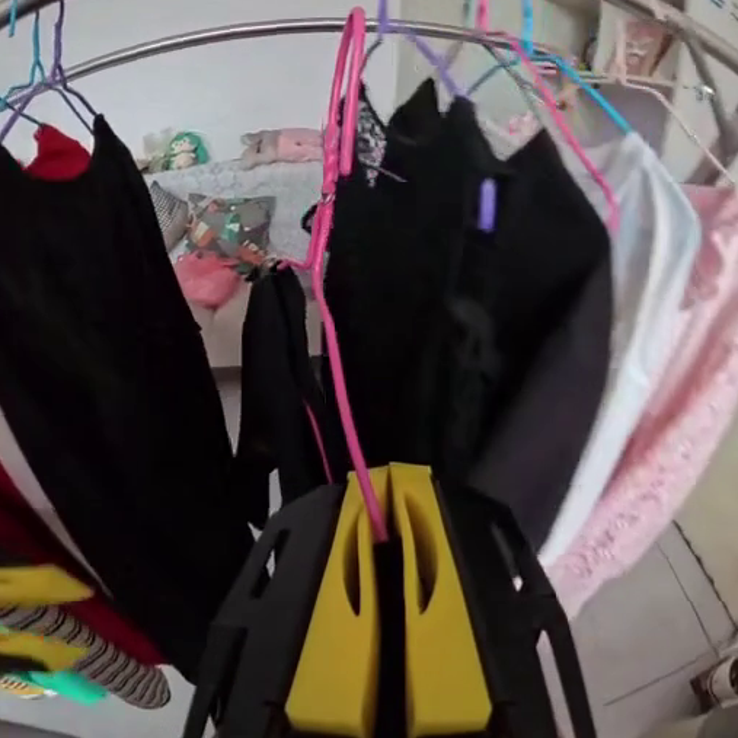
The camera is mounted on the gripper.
1. If you stretched a string from the spot at pixel (451, 695) straight to the spot at pixel (274, 657), how long would it be?
1.2 inches
2. Give an estimate of the distance between the spot at pixel (449, 687) and the spot at pixel (281, 632).
1.2 inches
3. So how far away from us is the spot at pixel (283, 696) in this picture?
2.0 inches
4. Is the spot at pixel (467, 693) at less than 1.2 inches from the camera? True or false?
false
5. What's the camera's distance to the spot at pixel (449, 687)?
2.0 inches
6. what is distance of the spot at pixel (451, 695) to the camera
1.9 inches
7. what depth is the spot at pixel (274, 657) at
2.2 inches
8. Give an estimate of the distance between the spot at pixel (467, 693) and the spot at pixel (530, 728).
0.5 inches
